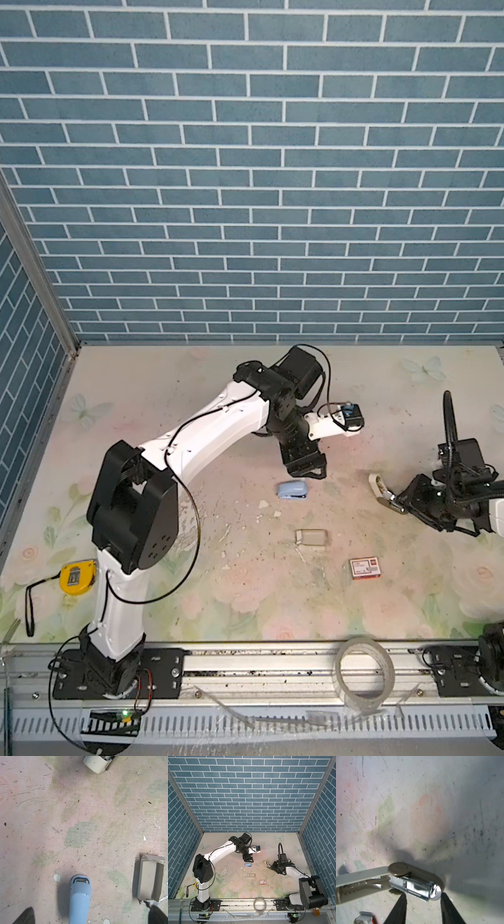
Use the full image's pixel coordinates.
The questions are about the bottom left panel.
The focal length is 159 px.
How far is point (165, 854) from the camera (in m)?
0.239
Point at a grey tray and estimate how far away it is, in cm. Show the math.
Position in the image: (148, 878)
Edges: (147, 901), (152, 854)
Size in the image = sqrt((152 - 147)^2 + (901 - 854)^2) = 47 px
Physical size ≈ 6.6 cm
Distance from the camera = focal length * physical size / size in the image = 159 * 6.6 / 47 = 22.3 cm
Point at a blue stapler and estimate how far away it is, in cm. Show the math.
Position in the image: (79, 903)
Edges: (69, 902), (90, 903)
Size in the image = sqrt((90 - 69)^2 + (903 - 902)^2) = 21 px
Physical size ≈ 2.5 cm
Distance from the camera = focal length * physical size / size in the image = 159 * 2.5 / 21 = 18.9 cm
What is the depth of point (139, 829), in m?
0.237
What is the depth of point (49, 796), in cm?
22.9
